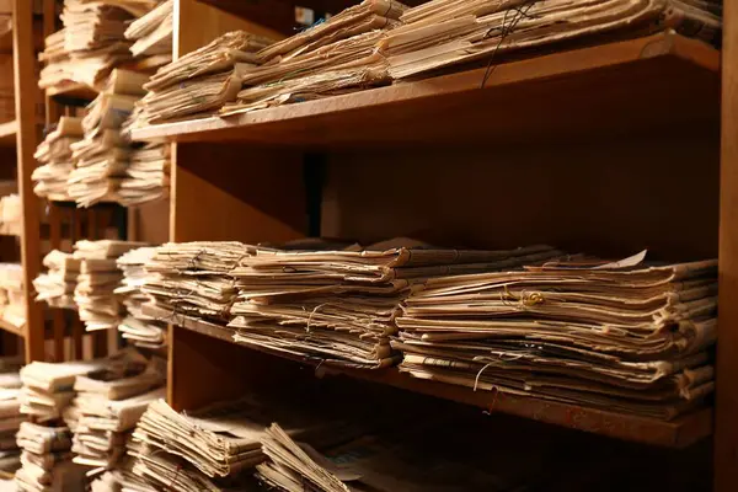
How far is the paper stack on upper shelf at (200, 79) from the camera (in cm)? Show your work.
Opposite edges: (131, 116), (269, 43)
Actual size ≈ 34.3 cm
Size in pixels = sqrt((269 - 131)^2 + (116 - 43)^2) = 156 px
Focal length ≈ 700 px
Depth = focal length * actual size / size in pixels = 700 * 34.3 / 156 = 153.9 cm
